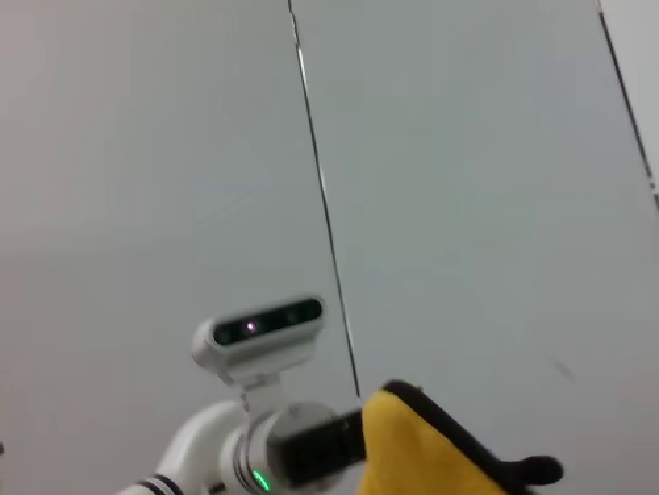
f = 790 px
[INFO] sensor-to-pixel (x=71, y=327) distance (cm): 86.9
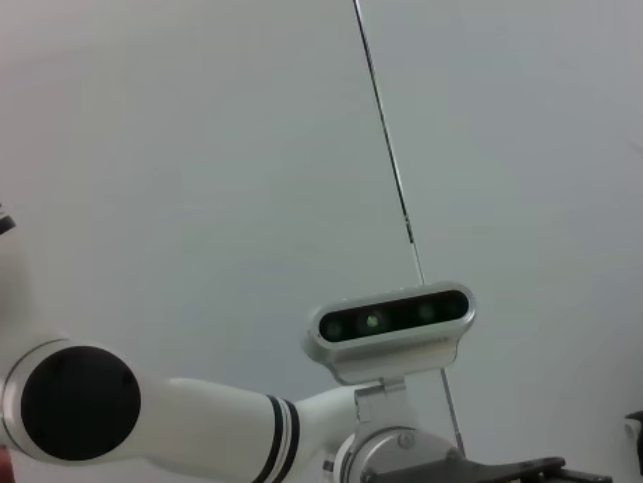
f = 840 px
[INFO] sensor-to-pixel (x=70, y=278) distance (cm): 77.5
